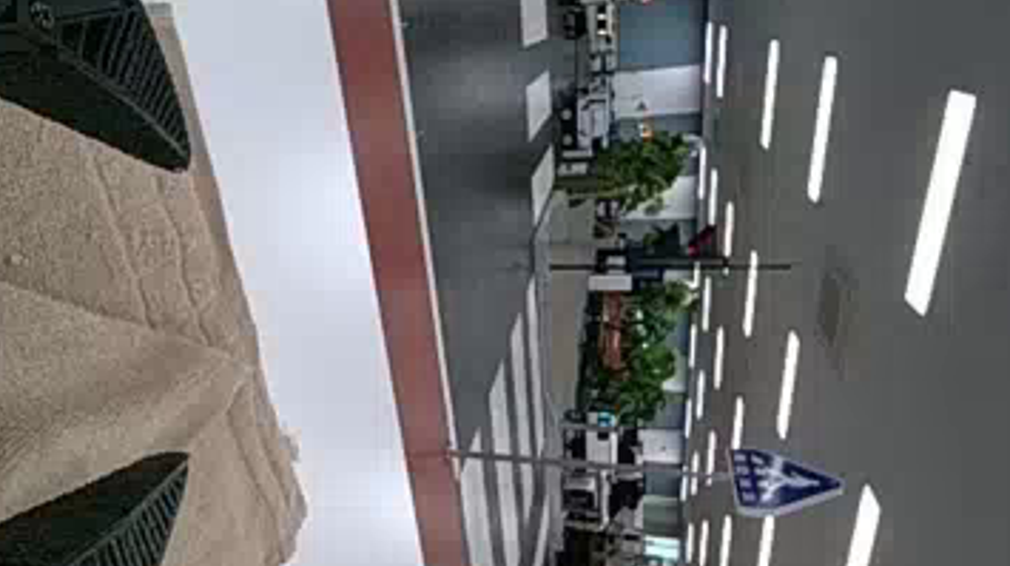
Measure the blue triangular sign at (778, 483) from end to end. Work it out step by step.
Physical size ≈ 49.9 cm
Edges: (735, 483), (843, 483)
Size in the image = 843 − 735 = 108 px
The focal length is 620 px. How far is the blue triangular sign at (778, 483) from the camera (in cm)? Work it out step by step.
Distance = focal length × physical size ÷ size in the image = 620 × 49.9 ÷ 108 = 286.5 cm
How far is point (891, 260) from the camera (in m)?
4.076
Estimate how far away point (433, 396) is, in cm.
354.9
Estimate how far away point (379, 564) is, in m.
0.581
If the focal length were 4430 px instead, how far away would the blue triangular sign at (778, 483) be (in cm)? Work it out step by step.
Distance = focal length × physical size ÷ size in the image = 4430 × 49.9 ÷ 108 = 2046.8 cm
